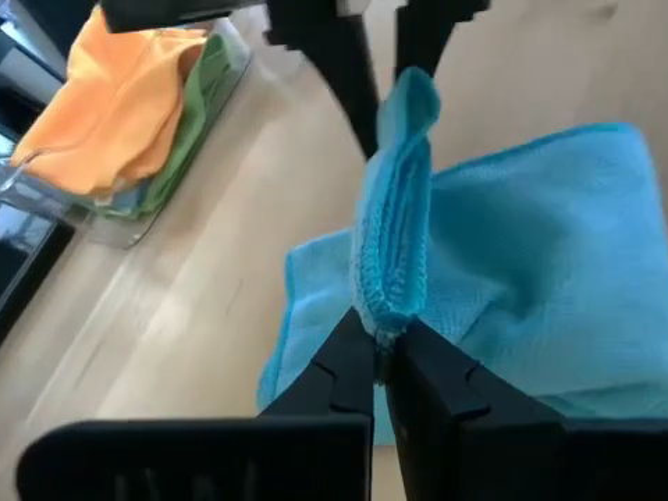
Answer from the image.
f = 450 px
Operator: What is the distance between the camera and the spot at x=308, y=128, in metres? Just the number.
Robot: 0.330
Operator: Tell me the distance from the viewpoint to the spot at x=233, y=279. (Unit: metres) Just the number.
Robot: 0.292
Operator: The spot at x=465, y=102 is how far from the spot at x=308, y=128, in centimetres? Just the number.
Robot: 12.1
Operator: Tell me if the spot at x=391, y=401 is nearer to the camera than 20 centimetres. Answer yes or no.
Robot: Yes
